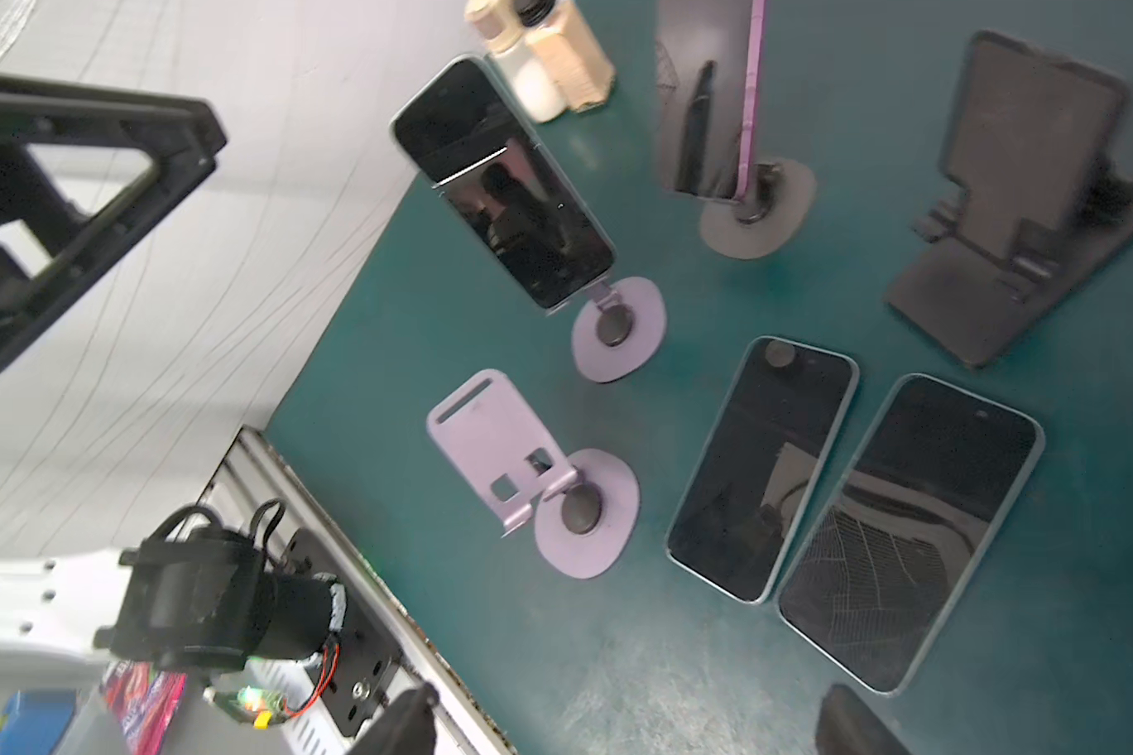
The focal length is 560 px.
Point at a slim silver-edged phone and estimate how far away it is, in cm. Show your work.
Position in the image: (946, 457)
Endpoints: (830, 659), (981, 396)
Apparent span = √((981 − 830)² + (659 − 396)²) = 303 px
Real span ≈ 14.9 cm
Distance from the camera = focal length × real span / apparent span = 560 × 14.9 / 303 = 27.5 cm
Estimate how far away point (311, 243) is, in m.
0.674
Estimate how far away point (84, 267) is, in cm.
15.3
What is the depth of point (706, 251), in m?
0.424
